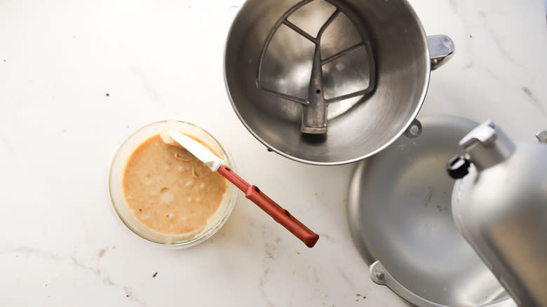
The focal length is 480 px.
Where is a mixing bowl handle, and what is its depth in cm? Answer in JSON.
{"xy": [440, 49], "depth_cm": 49.5}
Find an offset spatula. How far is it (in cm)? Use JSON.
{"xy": [247, 188], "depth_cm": 51.4}
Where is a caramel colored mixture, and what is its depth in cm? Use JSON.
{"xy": [171, 188], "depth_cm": 54.8}
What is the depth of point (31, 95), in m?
0.580
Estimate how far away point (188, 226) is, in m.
0.547
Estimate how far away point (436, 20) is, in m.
0.600
